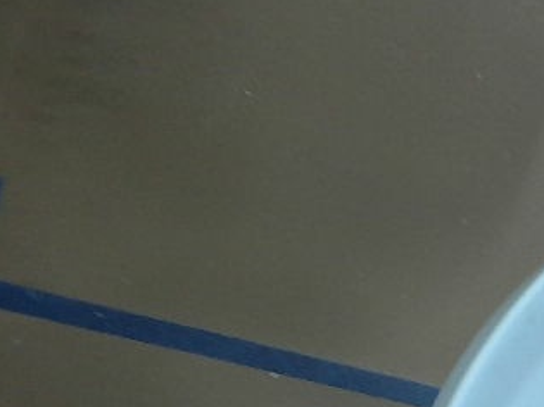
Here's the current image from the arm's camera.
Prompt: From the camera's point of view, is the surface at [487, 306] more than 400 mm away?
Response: Nope

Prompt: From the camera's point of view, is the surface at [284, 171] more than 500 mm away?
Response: Nope

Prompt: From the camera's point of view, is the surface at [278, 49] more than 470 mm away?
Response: Nope

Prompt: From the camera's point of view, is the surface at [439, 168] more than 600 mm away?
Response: Nope

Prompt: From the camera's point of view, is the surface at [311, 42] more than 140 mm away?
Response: Yep

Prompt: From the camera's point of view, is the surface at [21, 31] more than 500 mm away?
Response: Nope

